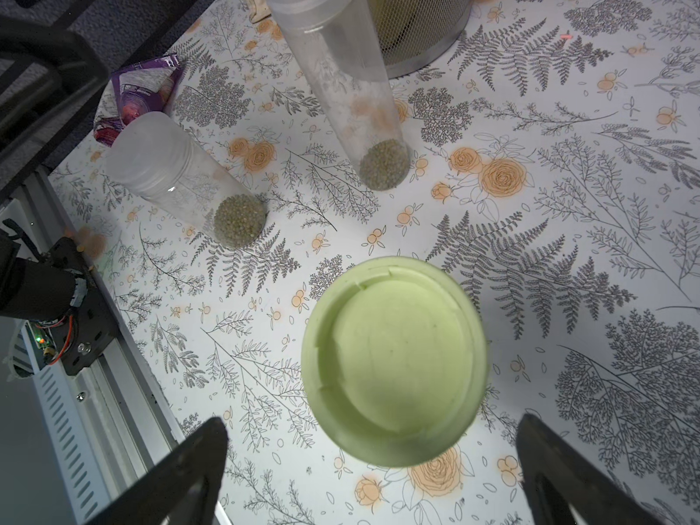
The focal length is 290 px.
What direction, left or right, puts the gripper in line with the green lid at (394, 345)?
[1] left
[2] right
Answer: 2
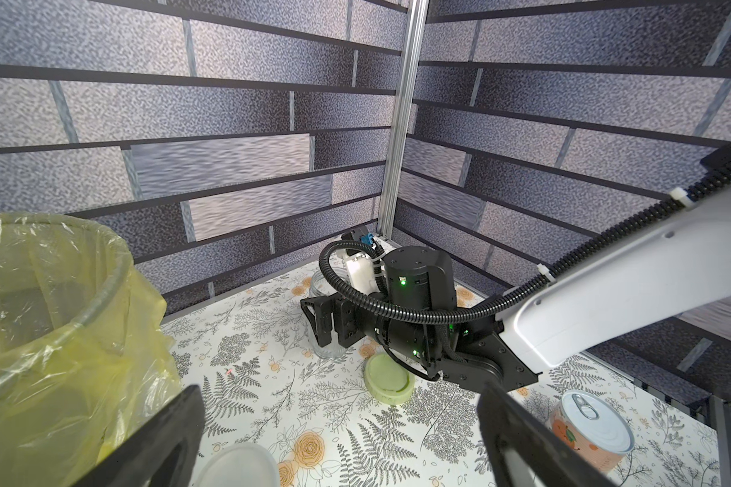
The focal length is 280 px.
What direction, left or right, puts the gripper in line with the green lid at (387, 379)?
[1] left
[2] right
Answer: 2
